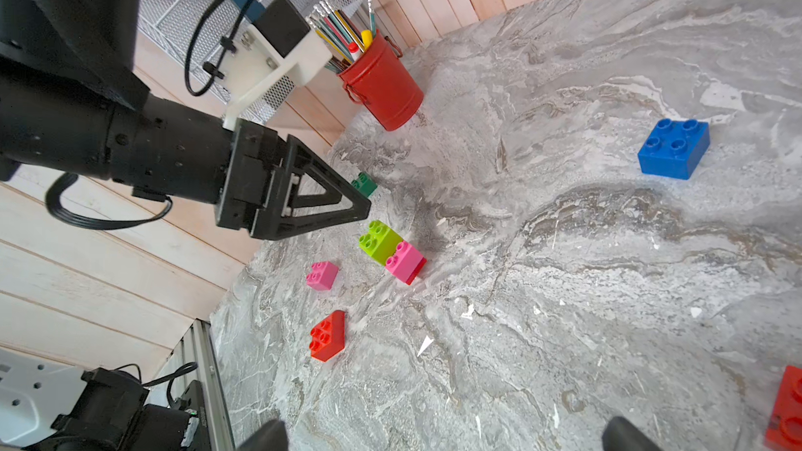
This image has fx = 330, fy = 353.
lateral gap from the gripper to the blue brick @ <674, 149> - right: 152 millimeters
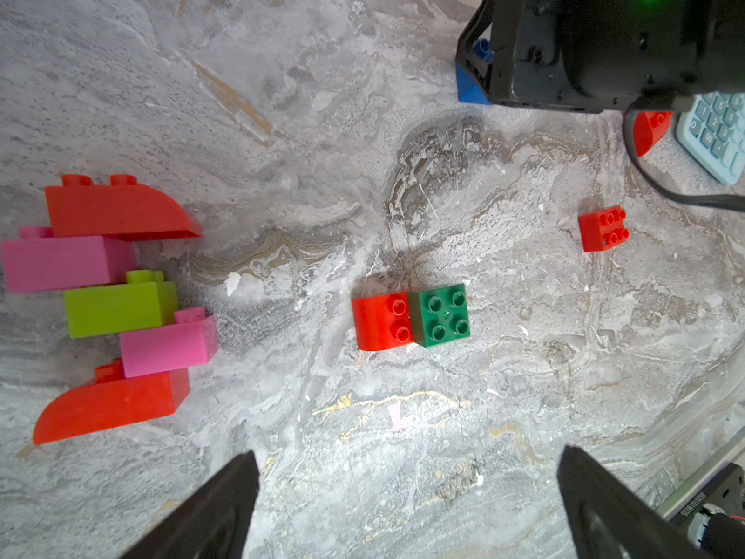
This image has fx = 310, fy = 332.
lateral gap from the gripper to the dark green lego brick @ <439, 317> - right: 19 millimeters
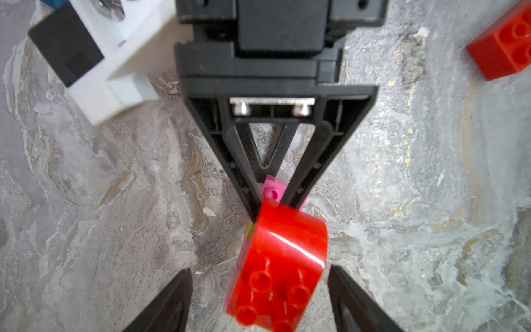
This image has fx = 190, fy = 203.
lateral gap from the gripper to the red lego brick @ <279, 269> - right: 7 millimeters
